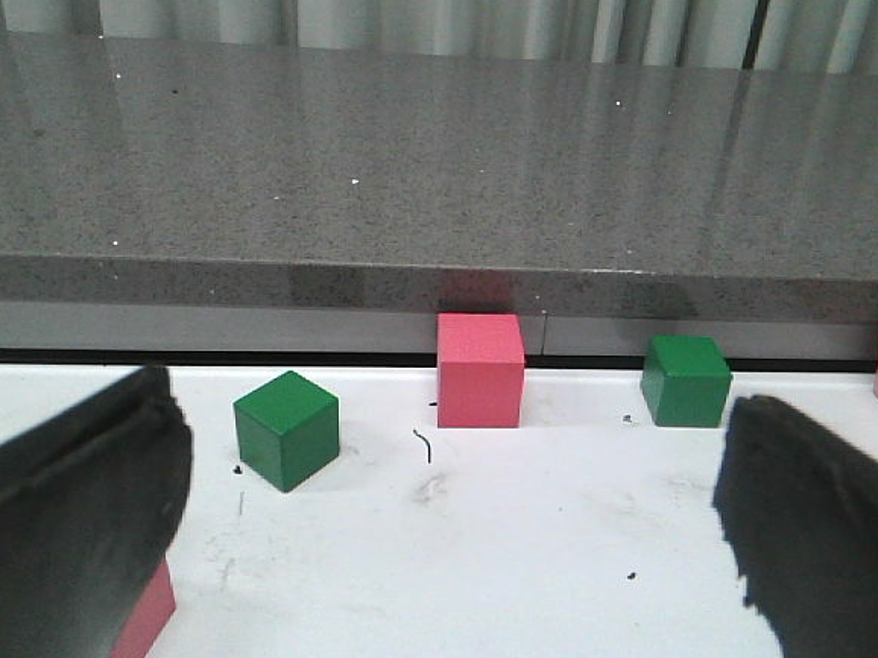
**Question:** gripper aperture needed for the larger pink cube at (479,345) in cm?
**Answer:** Approximately 5.8 cm.

